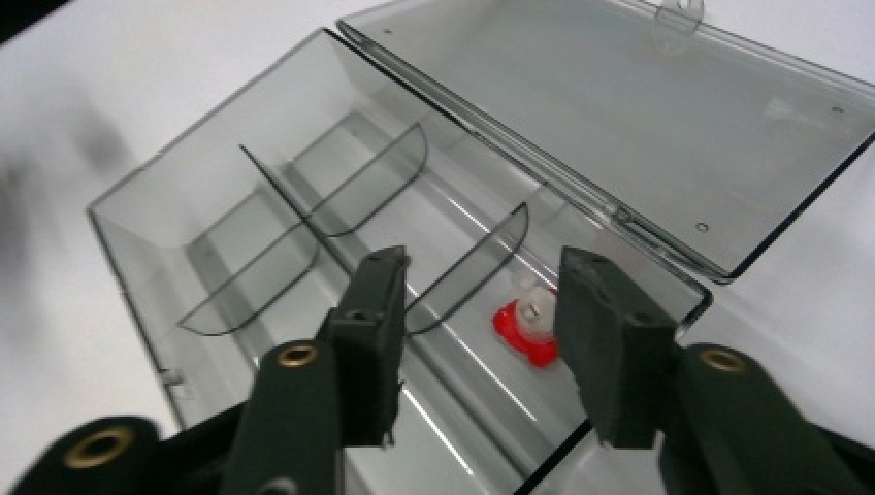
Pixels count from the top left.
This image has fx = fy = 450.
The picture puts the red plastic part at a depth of 15.3 cm.
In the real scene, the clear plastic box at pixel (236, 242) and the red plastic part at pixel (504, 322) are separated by 13.1 cm, point to point.
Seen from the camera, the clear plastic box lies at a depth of 20.7 cm.
